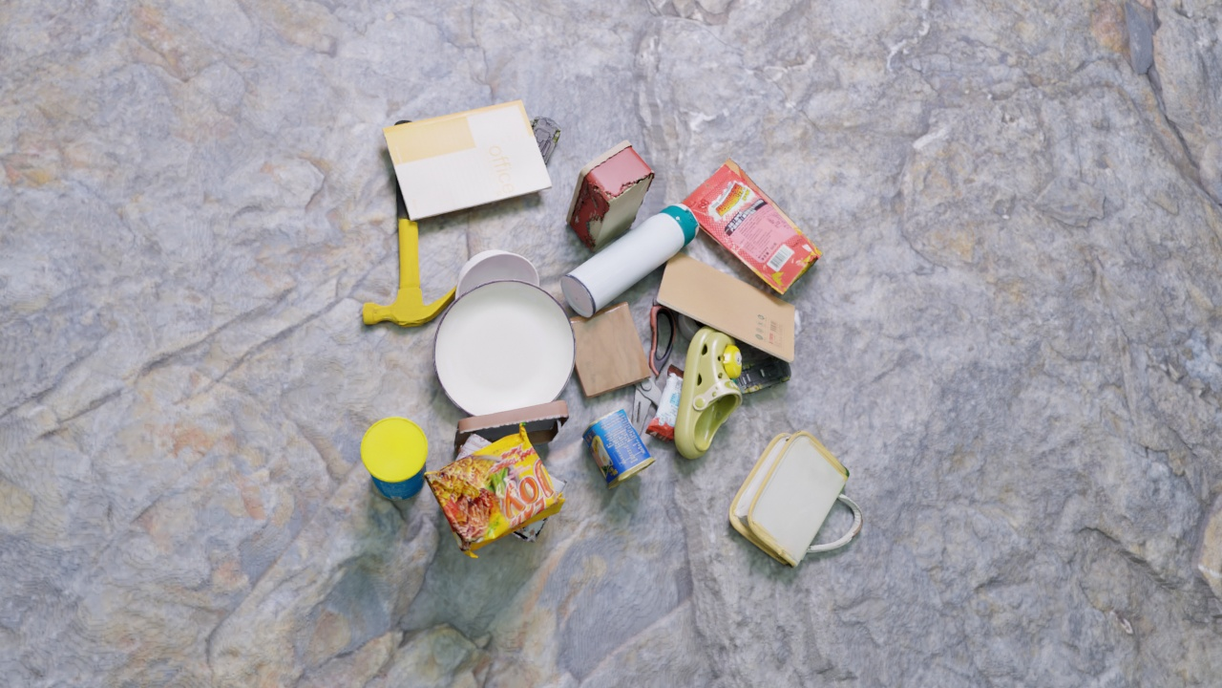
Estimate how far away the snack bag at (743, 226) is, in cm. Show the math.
Edges: (703, 182), (799, 278)
Real span ~ 20.3 cm
Span in pixels = sqrt((799 - 703)**2 + (278 - 182)**2) = 136 px
Focal length ~ 880 px
Depth = focal length * real span / span in pixels = 880 * 20.3 / 136 = 131.4 cm
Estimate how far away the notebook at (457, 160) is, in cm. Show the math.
Edges: (395, 176), (536, 142)
Real span ~ 20.5 cm
Span in pixels = sqrt((536 - 395)**2 + (176 - 142)**2) = 145 px
Depth = focal length * real span / span in pixels = 880 * 20.5 / 145 = 124.4 cm
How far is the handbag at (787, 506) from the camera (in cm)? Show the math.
Edges: (754, 466), (852, 538)
Real span ~ 17.0 cm
Span in pixels = sqrt((852 - 754)**2 + (538 - 466)**2) = 122 px
Depth = focal length * real span / span in pixels = 880 * 17.0 / 122 = 122.6 cm
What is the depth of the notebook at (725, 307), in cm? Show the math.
Edges: (662, 275), (794, 335)
Real span ~ 20.6 cm
Span in pixels = sqrt((794 - 662)**2 + (335 - 275)**2) = 145 px
Depth = focal length * real span / span in pixels = 880 * 20.6 / 145 = 125.0 cm
